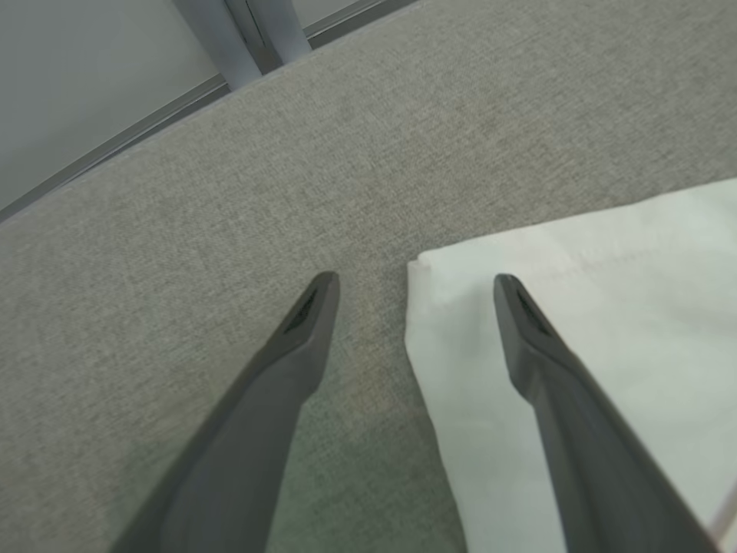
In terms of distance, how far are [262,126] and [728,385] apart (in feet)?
0.565

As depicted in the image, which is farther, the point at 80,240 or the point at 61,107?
the point at 61,107

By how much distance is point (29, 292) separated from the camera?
0.128 meters

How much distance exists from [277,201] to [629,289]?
0.115 m

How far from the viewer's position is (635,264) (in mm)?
109

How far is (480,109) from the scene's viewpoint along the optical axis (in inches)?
5.04

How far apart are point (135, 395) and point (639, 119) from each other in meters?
0.186

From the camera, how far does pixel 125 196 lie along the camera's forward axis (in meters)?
0.137

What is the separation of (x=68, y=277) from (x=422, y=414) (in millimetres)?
121

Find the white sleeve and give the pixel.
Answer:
[643,307]

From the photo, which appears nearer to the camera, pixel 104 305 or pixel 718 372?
pixel 718 372

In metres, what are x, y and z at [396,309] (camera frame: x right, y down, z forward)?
(0.009, 0.010, 0.112)

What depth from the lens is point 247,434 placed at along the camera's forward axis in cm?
6.9

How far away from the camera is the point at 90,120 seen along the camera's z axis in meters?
0.415

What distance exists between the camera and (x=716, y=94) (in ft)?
0.397

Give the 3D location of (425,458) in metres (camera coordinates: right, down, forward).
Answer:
(0.016, 0.050, 0.102)

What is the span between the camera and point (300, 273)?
0.389 ft
